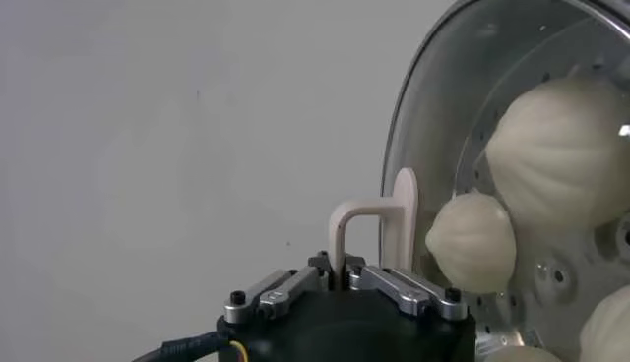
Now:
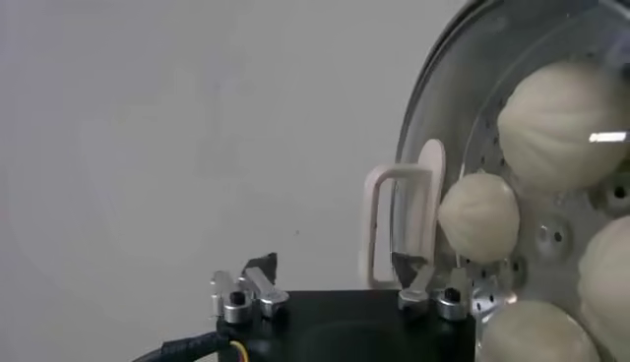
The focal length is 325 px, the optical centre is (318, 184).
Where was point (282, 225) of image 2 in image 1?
[274, 237]
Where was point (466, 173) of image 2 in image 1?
[458, 192]
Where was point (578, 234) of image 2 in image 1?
[582, 279]
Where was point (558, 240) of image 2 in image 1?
[559, 280]
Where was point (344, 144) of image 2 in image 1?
[336, 150]
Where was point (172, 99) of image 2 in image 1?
[156, 111]
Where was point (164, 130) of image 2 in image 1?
[150, 143]
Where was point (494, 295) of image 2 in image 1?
[490, 327]
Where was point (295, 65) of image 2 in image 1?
[282, 69]
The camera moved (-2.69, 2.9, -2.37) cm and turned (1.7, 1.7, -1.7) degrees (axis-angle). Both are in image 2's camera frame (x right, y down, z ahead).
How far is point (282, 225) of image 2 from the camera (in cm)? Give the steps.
In image 1: (274, 237)
Lens distortion: small
With the camera's turn undone = (274, 237) rotated by (-1.7, -1.7, 1.7) degrees = (262, 246)
Parallax in y = 246 − 225 = 21 px
Pixels from centre = 246 − 184 = 62 px
Depth = (focal length × move down − pixels from centre × move ahead) ÷ parallax = (325 × 2.9 − 62 × (-2.37)) ÷ 21 = (942.5 − (-146.94)) ÷ 21 = 1089.44 ÷ 21 = 51.9 cm
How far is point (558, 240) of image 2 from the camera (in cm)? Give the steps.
In image 1: (559, 280)
Lens distortion: small
With the camera's turn undone = (559, 280) rotated by (-1.7, -1.7, 1.7) degrees = (544, 295)
Parallax in y = 295 − 240 = 55 px
Pixels from centre = 295 − 184 = 111 px
Depth = (focal length × move down − pixels from centre × move ahead) ÷ parallax = (325 × 2.9 − 111 × (-2.37)) ÷ 55 = (942.5 − (-263.07)) ÷ 55 = 1205.57 ÷ 55 = 21.9 cm
